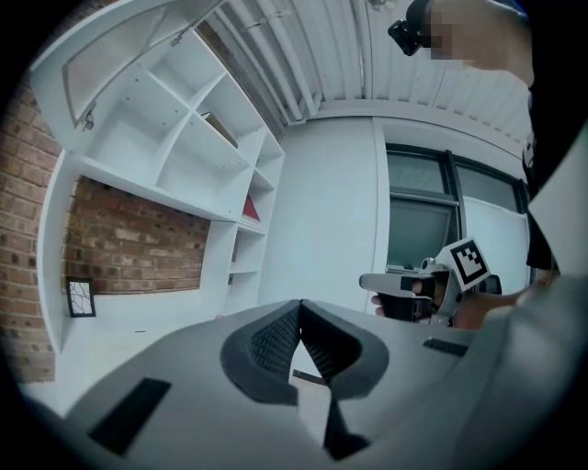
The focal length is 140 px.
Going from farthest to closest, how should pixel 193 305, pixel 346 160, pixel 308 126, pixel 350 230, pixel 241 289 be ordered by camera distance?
pixel 308 126
pixel 346 160
pixel 350 230
pixel 241 289
pixel 193 305

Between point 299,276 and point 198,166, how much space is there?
41.28 inches

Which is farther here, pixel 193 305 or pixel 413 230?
pixel 413 230

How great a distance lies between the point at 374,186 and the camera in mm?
1061

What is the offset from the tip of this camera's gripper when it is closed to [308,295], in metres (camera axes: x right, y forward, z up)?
(0.087, 0.972, -0.449)

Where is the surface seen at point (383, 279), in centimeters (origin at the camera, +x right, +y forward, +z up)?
(12.3, 17.2, -6.4)

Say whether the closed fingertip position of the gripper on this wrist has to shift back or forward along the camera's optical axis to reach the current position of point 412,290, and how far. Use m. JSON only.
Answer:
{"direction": "forward", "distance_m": 0.033}

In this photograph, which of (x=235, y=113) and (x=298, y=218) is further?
(x=298, y=218)

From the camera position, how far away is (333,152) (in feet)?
4.008

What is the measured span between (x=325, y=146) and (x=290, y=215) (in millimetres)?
805

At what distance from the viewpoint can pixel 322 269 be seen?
108.4 cm

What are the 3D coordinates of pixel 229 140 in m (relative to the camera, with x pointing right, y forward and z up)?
(-0.312, 0.535, 0.434)

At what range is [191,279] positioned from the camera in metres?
0.712

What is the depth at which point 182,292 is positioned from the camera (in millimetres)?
631

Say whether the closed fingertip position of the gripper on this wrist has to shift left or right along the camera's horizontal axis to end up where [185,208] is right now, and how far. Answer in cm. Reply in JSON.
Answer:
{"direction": "left", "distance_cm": 51.5}

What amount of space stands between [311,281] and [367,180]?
0.987 m

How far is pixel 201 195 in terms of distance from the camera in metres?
0.675

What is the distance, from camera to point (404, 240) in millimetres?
1275

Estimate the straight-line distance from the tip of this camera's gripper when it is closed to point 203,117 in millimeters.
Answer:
686

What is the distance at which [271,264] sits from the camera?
1239 millimetres

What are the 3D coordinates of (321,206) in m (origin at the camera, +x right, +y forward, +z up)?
(0.211, 1.174, 0.244)

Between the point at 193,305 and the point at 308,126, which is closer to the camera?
the point at 193,305

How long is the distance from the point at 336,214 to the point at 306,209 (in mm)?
268

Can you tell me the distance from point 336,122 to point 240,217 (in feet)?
4.959

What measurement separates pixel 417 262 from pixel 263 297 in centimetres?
164.7

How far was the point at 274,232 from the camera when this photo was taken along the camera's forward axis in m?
1.280

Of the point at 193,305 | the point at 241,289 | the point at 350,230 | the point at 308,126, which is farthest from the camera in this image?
the point at 308,126
